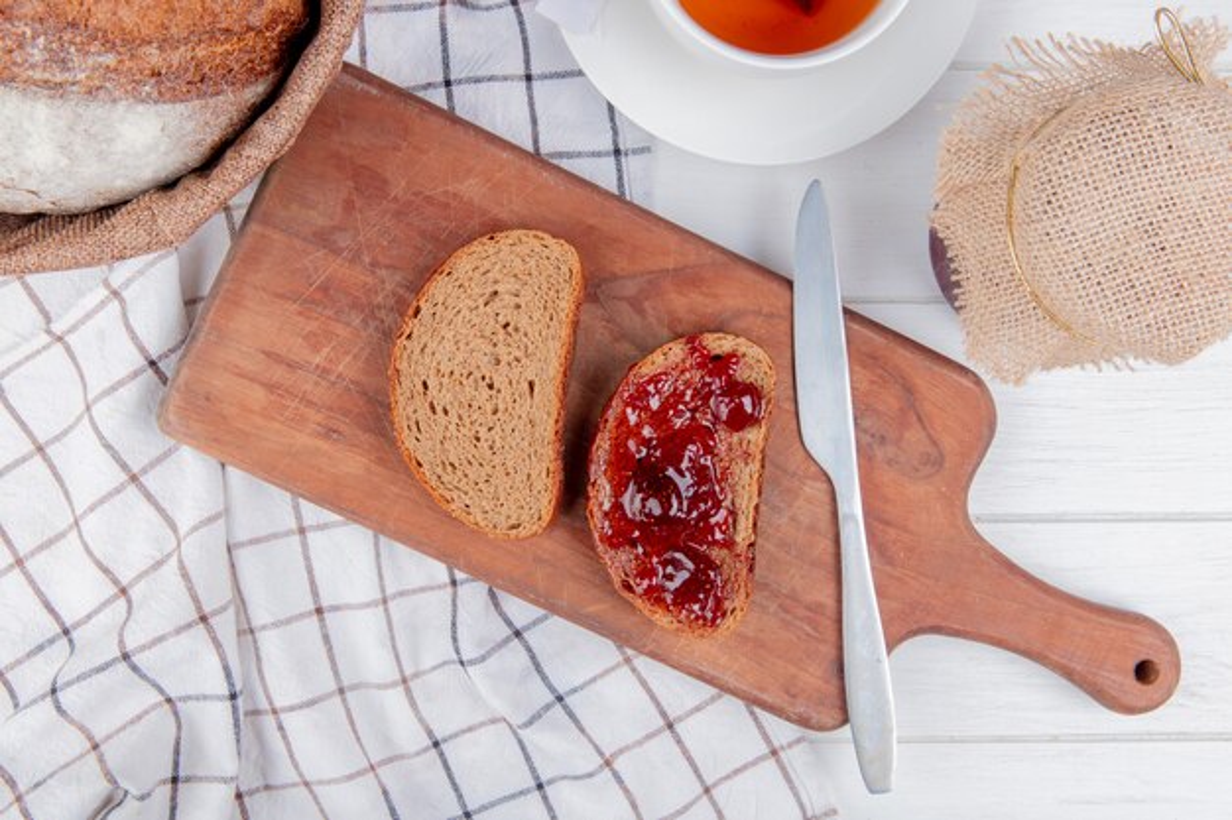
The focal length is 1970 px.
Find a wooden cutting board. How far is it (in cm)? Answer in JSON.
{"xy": [642, 295], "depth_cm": 71.9}
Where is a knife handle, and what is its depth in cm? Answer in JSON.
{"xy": [862, 651], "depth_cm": 72.4}
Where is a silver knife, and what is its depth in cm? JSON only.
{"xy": [845, 476], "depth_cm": 72.0}
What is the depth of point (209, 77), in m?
0.601
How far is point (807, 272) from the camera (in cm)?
71.8
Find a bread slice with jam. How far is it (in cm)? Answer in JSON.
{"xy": [685, 478], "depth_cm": 68.8}
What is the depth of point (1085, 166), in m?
0.632
